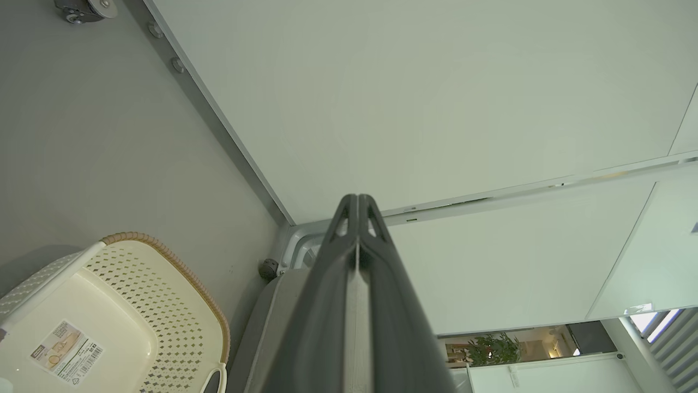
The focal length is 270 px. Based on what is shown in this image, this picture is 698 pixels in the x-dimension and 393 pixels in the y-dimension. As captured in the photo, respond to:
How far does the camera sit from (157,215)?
21.52 inches

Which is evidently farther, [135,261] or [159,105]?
[159,105]

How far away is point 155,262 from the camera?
399 mm

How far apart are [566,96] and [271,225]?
91.9 centimetres

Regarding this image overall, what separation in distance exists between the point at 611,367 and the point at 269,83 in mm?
4469

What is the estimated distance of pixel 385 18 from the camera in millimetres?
534

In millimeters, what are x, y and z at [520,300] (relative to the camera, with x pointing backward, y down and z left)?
(-1189, 504, -771)

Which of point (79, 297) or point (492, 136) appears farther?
point (492, 136)

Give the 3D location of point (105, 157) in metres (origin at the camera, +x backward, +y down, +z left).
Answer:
(-0.469, -0.057, 0.443)

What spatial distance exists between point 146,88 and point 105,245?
0.420 meters

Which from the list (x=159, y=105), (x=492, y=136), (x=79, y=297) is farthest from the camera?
(x=492, y=136)

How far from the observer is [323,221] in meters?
0.934

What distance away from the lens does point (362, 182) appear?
815 mm

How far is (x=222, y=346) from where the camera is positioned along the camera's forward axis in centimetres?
46.0

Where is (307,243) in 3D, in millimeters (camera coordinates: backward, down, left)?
(-981, 198, 152)

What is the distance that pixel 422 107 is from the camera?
65.2 cm

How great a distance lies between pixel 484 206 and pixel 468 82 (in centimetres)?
41.5

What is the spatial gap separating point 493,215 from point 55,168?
1.049 metres

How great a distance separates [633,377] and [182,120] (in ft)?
14.928

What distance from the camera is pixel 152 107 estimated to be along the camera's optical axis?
58.3 centimetres

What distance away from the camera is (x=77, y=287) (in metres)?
0.383

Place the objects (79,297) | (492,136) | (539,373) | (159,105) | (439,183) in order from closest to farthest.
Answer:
(79,297)
(159,105)
(492,136)
(439,183)
(539,373)

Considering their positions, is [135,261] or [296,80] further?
[296,80]
